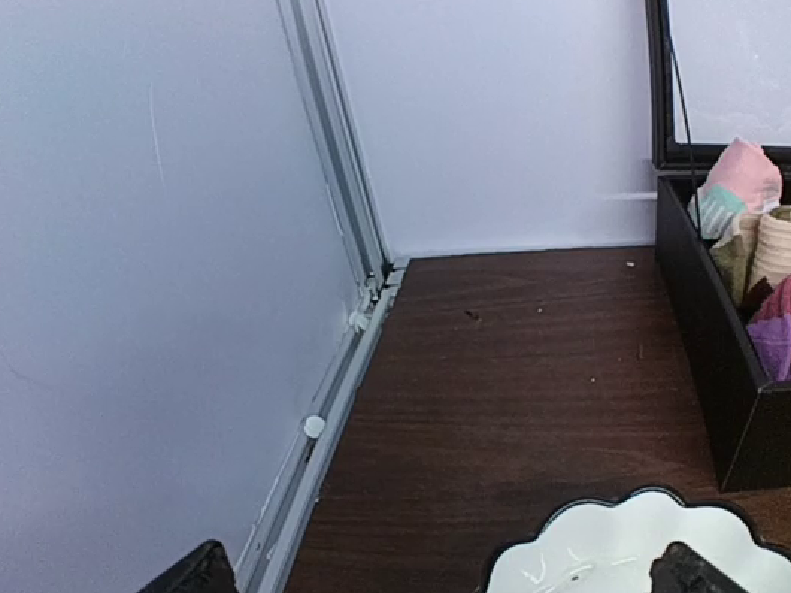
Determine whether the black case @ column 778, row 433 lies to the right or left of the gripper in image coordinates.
right

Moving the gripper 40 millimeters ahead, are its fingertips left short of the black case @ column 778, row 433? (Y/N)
Y

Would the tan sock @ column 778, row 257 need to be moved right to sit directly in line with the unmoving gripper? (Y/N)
N

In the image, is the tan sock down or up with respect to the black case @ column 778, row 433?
up

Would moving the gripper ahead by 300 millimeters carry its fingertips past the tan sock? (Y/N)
Y

